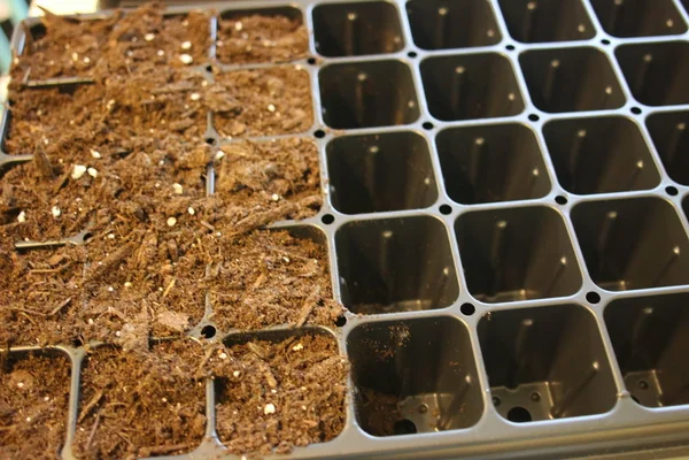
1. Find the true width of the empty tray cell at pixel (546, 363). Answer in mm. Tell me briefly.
I'd put it at 37 mm.
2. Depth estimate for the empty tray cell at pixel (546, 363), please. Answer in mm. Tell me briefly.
It's roughly 299 mm from the lens.
